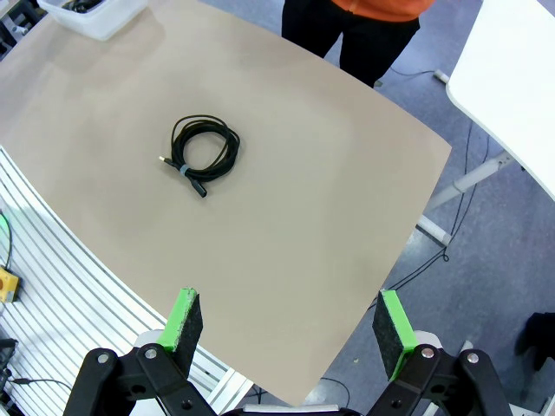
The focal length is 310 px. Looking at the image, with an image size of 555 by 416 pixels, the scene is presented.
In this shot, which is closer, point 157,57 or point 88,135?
point 88,135

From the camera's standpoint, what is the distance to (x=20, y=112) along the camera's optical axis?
56.8 cm

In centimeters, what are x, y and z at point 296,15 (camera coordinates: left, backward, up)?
(-5.5, -81.8, 60.4)

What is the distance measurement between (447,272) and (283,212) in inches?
50.13

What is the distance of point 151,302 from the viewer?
1.616 feet

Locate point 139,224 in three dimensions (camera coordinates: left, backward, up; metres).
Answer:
(0.245, -0.522, -0.015)

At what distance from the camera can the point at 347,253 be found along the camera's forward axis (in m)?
0.529

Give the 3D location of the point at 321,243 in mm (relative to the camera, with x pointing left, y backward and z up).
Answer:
(-74, -532, -47)

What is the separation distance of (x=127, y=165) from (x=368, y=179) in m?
0.453

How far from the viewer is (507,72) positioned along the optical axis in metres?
0.690

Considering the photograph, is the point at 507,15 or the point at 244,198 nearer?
the point at 244,198

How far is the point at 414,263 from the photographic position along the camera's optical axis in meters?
1.442

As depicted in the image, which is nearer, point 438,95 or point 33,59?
point 33,59

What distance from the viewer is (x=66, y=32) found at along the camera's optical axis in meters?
0.633

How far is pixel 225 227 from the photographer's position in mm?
529

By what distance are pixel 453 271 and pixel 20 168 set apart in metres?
1.781

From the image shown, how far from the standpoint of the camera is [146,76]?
0.596 metres

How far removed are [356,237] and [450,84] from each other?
479 mm

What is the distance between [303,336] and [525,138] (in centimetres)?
75.0

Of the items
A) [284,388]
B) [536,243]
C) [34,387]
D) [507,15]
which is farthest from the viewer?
[536,243]

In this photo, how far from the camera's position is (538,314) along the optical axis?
131.9 centimetres

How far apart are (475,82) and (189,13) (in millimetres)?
756

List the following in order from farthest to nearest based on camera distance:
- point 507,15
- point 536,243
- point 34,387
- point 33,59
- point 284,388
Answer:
point 536,243, point 507,15, point 33,59, point 34,387, point 284,388
